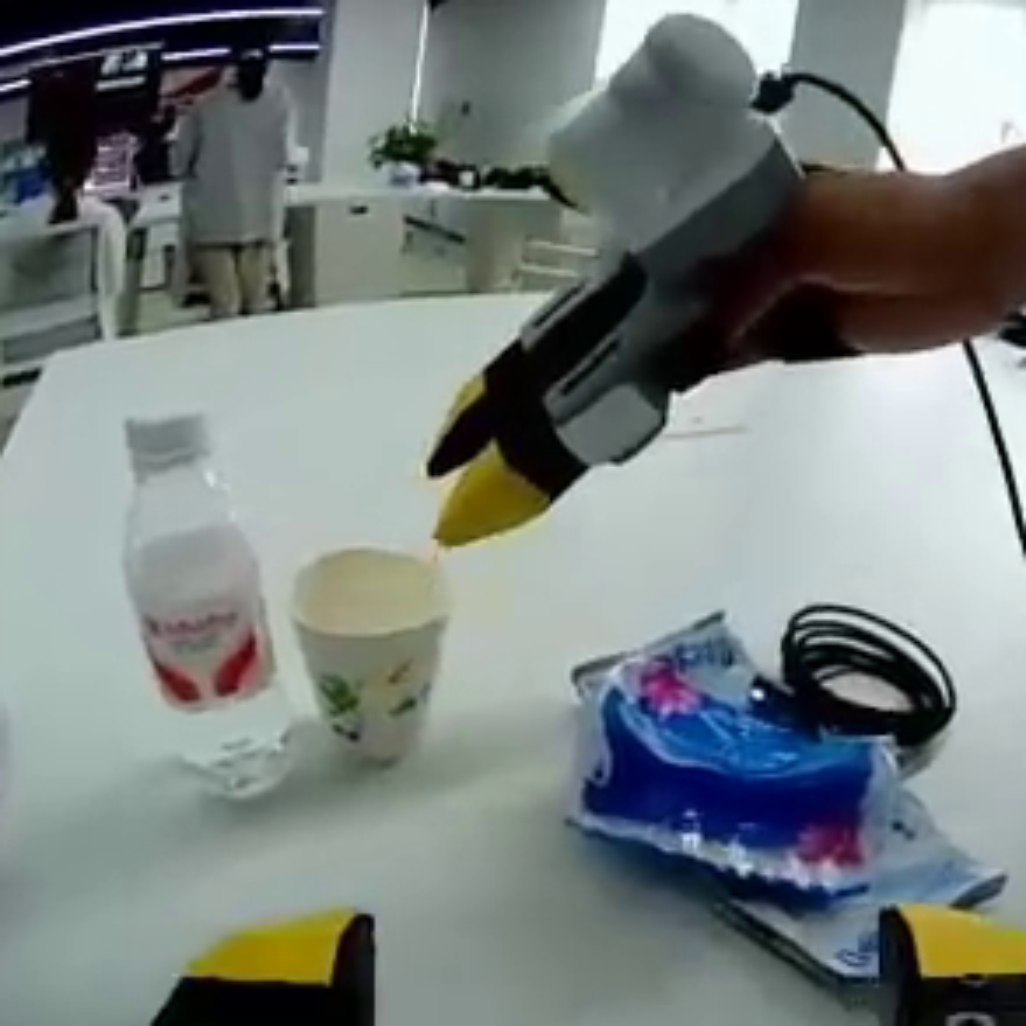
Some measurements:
Could you tell me how long the paper cup at (369, 604) is in the real world? I need it in mm. Roughly is fine. Number only.
95
